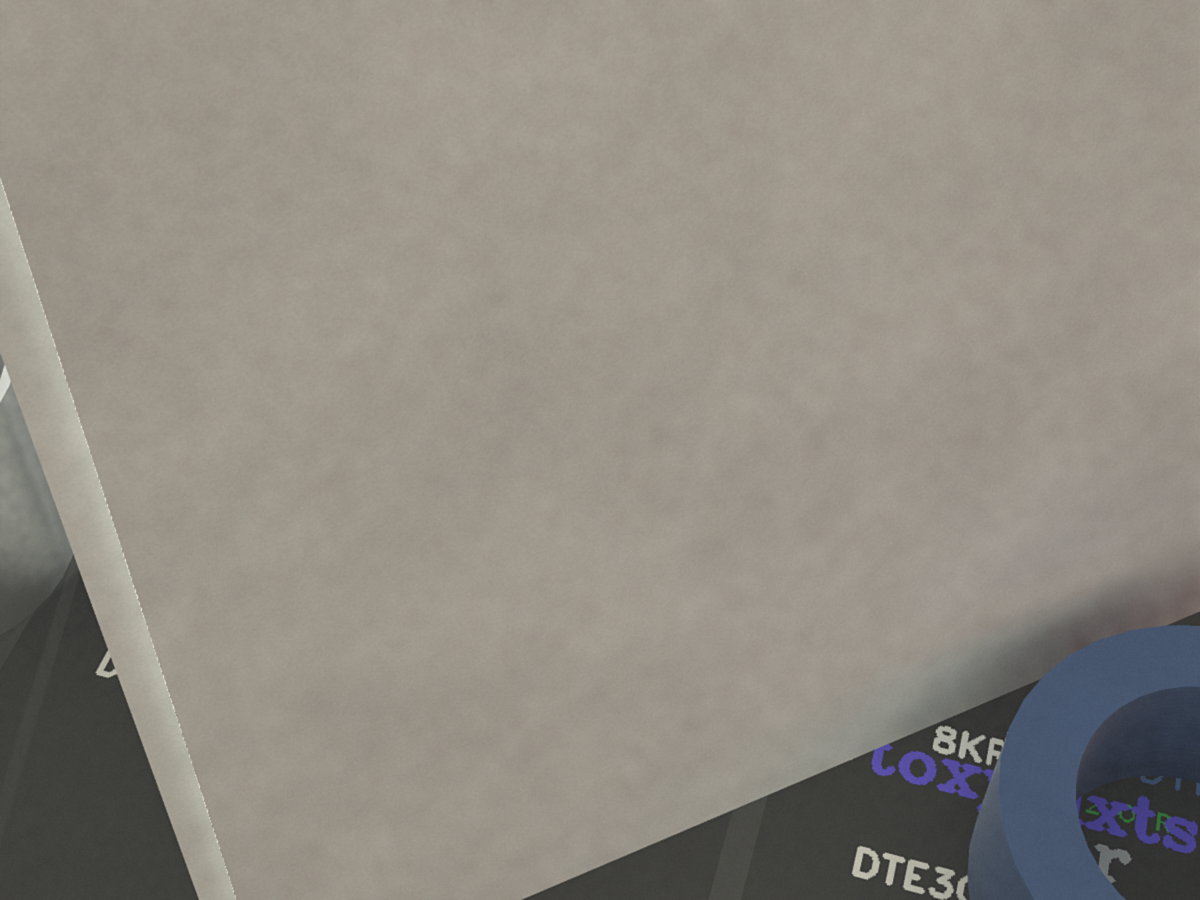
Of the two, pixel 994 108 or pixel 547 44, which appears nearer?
pixel 547 44

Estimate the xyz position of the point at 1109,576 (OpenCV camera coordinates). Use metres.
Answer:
(0.142, 0.035, 0.508)

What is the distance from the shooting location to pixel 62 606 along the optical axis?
55.3 cm

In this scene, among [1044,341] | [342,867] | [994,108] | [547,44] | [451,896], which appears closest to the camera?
[547,44]

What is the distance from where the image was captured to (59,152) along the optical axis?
0.829 ft

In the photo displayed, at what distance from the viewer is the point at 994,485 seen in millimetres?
441

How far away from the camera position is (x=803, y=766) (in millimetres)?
511

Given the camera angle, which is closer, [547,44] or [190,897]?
[547,44]

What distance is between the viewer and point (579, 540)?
379mm

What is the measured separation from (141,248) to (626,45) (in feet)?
0.27

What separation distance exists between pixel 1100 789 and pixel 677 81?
301 mm

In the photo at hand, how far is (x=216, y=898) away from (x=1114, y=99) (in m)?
0.27

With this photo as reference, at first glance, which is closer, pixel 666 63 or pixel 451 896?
pixel 666 63

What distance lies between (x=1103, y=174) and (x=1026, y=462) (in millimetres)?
94

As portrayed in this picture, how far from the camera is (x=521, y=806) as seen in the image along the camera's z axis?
0.45m

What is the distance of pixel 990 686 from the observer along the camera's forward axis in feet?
1.73

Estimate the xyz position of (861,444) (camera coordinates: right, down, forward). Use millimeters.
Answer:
(58, -1, 400)

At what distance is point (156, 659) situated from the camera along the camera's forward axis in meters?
0.35

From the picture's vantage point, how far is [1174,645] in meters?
0.49

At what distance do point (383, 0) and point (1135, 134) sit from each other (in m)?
0.17

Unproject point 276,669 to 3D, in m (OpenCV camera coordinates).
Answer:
(-0.065, 0.044, 0.365)

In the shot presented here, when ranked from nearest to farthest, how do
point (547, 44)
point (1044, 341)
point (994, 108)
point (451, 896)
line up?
1. point (547, 44)
2. point (994, 108)
3. point (1044, 341)
4. point (451, 896)

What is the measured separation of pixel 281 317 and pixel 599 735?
0.18 meters
